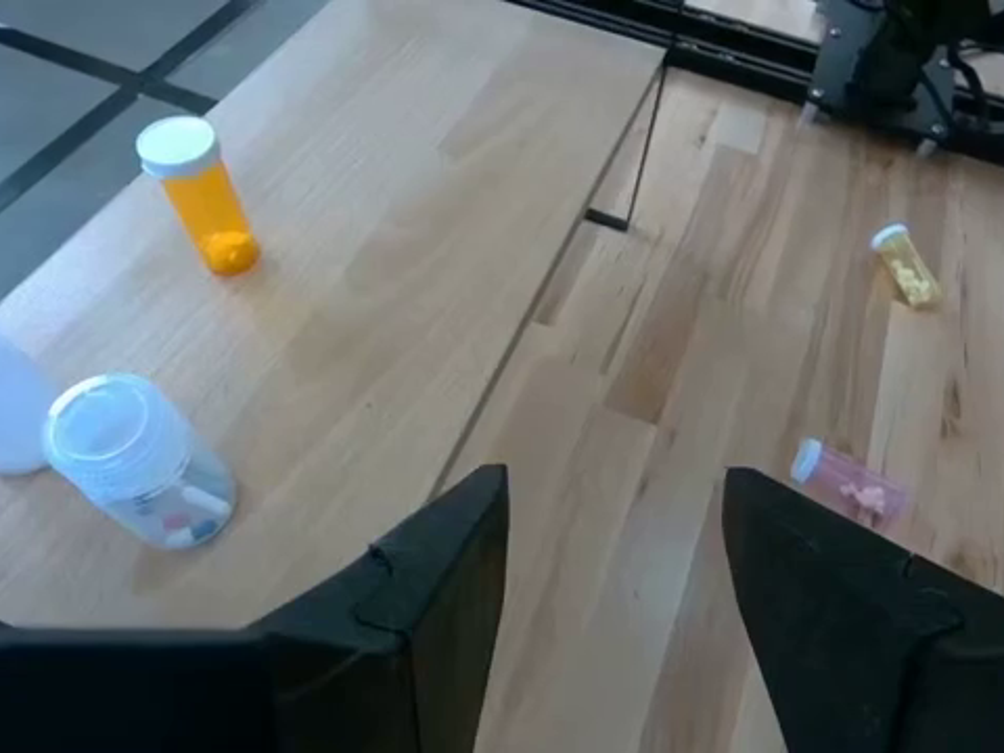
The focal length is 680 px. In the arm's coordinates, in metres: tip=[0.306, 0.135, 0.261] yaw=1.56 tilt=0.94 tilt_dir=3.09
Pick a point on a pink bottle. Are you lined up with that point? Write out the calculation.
Pink bottle: at (835, 480)
Going straight down, the gripper lands at: (552, 728)
Offset right in the image ≈ 0.173 m
Offset up in the image ≈ 0.139 m
Image right, in the arm's axes = (cos(yaw), sin(yaw)) = (cos(1.56), sin(1.56)) = (0.011, 1.000)
Image up, in the arm's axes = (-sin(yaw), cos(yaw)) = (-1.000, 0.011)
Move = offset right × image right + offset up × image up = 0.173 × (0.011, 1.000) + 0.139 × (-1.000, 0.011) = (-0.137, 0.175) m
Target = tip + move = (0.306, 0.135) + (-0.137, 0.175) = (0.169, 0.310) m
Distance to move = √((-0.137)² + 0.175²) = 0.222 m
Lined up (within 0.02 m)? 0.222 ≥ 0.02, so no
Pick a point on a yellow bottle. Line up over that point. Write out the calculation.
Yellow bottle: at (178, 143)
Going straight down, the gripper lands at: (552, 728)
Offset right in the image ≈ -0.147 m
Offset up in the image ≈ 0.159 m
Image right, in the arm's axes = (cos(yaw), sin(yaw)) = (cos(1.56), sin(1.56)) = (0.011, 1.000)
Image up, in the arm's axes = (-sin(yaw), cos(yaw)) = (-1.000, 0.011)
Move = offset right × image right + offset up × image up = -0.147 × (0.011, 1.000) + 0.159 × (-1.000, 0.011) = (-0.161, -0.145) m
Target = tip + move = (0.306, 0.135) + (-0.161, -0.145) = (0.145, -0.010) m
Distance to move = √((-0.161)² + (-0.145)²) = 0.217 m
Lined up to begin with (within 0.02 m)? 0.217 ≥ 0.02, so no
